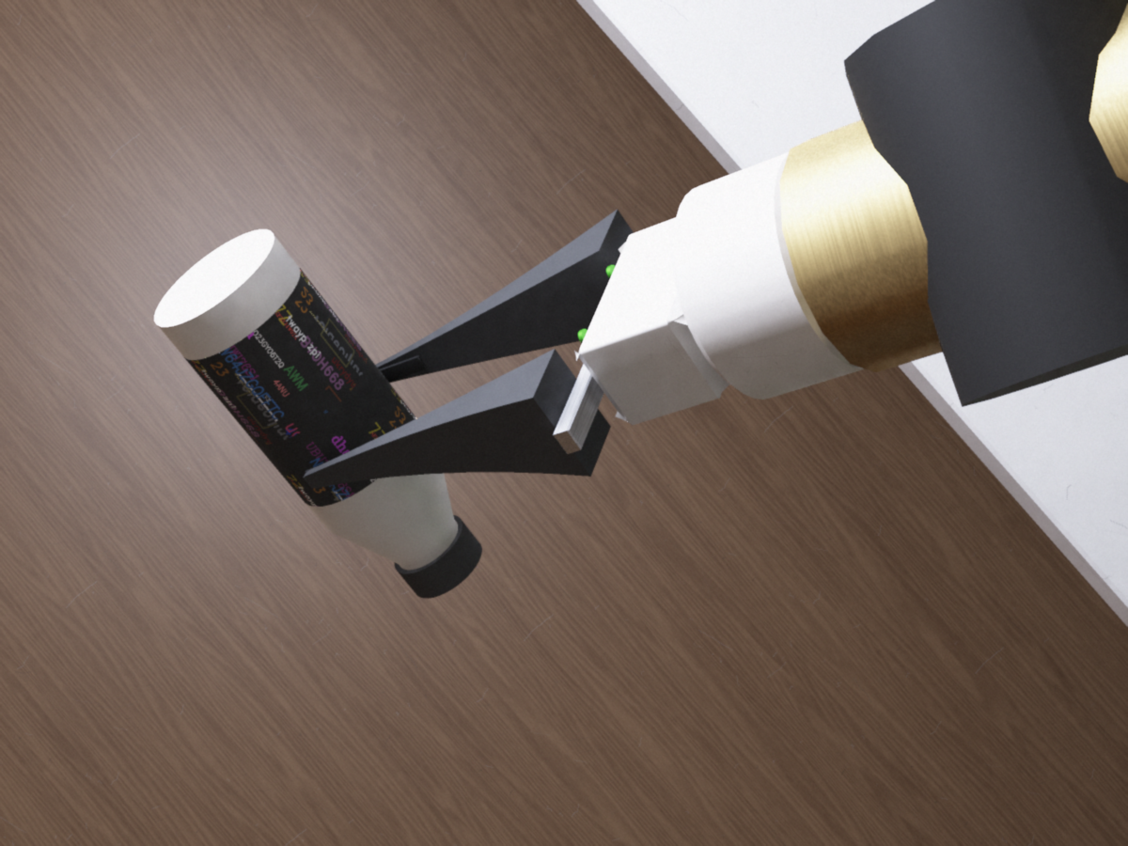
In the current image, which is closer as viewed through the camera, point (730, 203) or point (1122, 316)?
point (1122, 316)

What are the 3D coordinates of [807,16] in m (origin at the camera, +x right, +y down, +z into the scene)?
(0.118, -0.196, 0.992)

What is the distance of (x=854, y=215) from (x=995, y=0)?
7.1cm

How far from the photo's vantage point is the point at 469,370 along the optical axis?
1.652m

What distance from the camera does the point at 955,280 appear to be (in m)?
0.554

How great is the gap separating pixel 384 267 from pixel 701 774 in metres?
0.477

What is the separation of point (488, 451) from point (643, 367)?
0.204ft

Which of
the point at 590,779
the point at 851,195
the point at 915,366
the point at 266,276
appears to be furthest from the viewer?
the point at 590,779

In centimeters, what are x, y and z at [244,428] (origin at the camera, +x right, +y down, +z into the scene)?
(-11.0, 0.2, 70.6)

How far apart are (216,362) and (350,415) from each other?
4.9cm

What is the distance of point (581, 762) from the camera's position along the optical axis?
162.3 cm

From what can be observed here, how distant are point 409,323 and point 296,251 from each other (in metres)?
0.108

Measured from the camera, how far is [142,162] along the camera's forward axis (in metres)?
1.659

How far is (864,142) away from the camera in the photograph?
58.1 centimetres

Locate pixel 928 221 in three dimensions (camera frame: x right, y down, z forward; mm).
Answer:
(99, -55, 559)

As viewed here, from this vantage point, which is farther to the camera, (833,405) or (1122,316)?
(833,405)

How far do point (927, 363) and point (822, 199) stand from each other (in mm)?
410

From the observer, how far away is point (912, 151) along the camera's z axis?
0.557 metres

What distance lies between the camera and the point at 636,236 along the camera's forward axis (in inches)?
26.26

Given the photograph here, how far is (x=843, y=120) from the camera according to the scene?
98.7 cm

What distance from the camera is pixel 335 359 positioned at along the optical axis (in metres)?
0.695

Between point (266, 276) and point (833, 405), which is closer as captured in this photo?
point (266, 276)

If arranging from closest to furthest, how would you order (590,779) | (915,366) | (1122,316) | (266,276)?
(1122,316) < (266,276) < (915,366) < (590,779)
